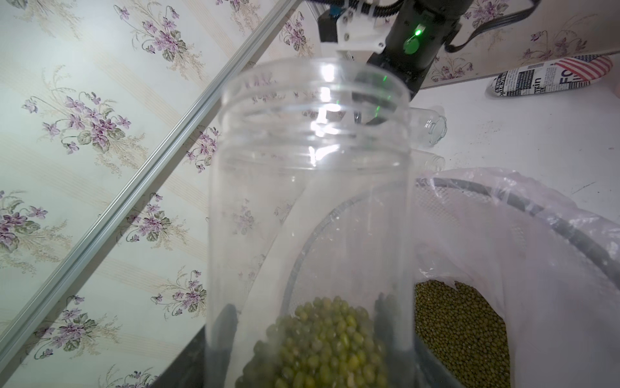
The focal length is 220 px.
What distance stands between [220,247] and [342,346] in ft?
0.202

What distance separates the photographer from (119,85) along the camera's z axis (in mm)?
447

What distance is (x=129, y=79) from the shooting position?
1.496ft

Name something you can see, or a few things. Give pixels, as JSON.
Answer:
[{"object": "clear jar", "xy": [308, 201]}, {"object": "mung beans", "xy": [322, 346]}]

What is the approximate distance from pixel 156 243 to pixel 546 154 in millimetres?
812

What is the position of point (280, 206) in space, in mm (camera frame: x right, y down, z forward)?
(-12, 7, 104)

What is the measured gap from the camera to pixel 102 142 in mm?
438

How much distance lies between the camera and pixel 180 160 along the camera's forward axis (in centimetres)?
53.3

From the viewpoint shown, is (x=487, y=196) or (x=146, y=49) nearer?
(x=487, y=196)

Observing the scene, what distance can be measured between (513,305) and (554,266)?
6.8 cm

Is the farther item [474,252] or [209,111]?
[209,111]

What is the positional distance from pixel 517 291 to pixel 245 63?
66.3 centimetres

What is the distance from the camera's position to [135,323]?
49.7 cm

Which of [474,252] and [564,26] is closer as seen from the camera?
[474,252]

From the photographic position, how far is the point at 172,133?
19.68 inches

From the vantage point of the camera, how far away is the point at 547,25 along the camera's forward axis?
50.0 centimetres

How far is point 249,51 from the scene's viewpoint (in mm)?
592

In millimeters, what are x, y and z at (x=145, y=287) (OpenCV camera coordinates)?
(-373, 210, 505)
